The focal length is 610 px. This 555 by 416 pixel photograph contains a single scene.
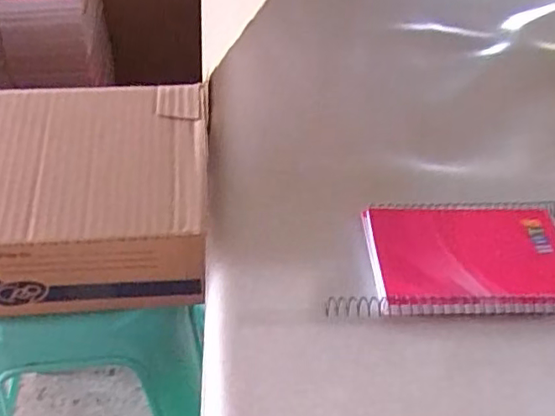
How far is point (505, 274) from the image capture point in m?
0.386

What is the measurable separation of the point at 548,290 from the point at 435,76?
24.8cm

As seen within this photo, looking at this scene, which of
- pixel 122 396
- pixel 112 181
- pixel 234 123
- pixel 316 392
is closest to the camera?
pixel 316 392

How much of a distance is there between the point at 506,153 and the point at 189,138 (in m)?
0.245

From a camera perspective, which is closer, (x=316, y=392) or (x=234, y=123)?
(x=316, y=392)

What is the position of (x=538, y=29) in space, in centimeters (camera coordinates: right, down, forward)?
(25.3, -17.2, 59.3)

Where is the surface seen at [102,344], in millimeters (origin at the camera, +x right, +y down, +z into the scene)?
(-195, 152, 676)

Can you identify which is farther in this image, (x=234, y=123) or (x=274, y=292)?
(x=234, y=123)

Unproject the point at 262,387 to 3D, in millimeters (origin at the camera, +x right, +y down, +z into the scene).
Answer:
(-8, 100, 339)

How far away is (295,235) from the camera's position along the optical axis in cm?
42.0

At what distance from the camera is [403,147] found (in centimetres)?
48.6

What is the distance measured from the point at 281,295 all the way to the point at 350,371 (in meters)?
0.065

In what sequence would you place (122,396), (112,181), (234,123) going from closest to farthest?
1. (112,181)
2. (234,123)
3. (122,396)

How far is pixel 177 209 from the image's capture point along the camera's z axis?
40.8cm

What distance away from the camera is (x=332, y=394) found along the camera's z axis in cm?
33.8

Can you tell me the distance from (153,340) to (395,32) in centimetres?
41.9

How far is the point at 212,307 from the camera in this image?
373 mm

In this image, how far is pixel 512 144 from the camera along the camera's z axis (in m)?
0.481

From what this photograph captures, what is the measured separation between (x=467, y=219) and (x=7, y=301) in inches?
18.20

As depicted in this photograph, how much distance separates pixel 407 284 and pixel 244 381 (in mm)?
116

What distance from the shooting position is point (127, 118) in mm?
447

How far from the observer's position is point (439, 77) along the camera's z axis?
1.826 ft

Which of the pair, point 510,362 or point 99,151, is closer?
point 510,362
